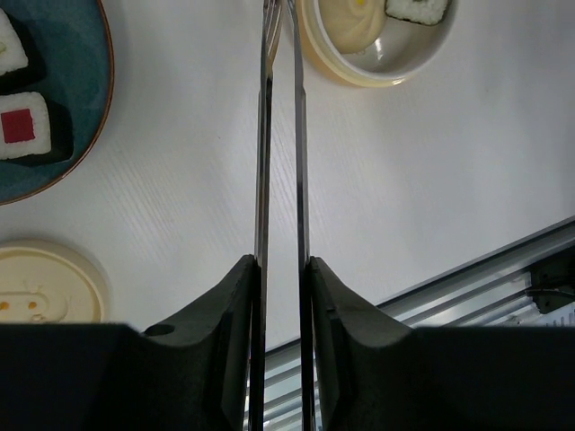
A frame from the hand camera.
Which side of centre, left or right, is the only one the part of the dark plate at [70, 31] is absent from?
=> right
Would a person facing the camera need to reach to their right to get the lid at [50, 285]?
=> yes
